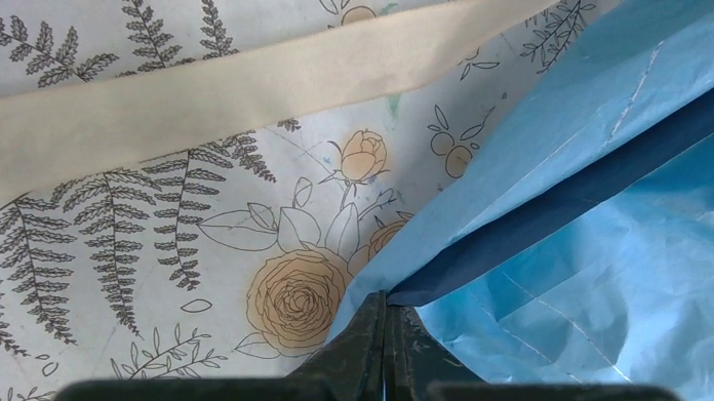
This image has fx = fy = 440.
**How much further along its pointing direction must the tool tip go to reach the level of the cream ribbon at 42,137? Roughly is fine.**
0.02 meters

**Relative to the hand, does the cream ribbon at 42,137 fall on the left or right?
a. left
b. right**
a

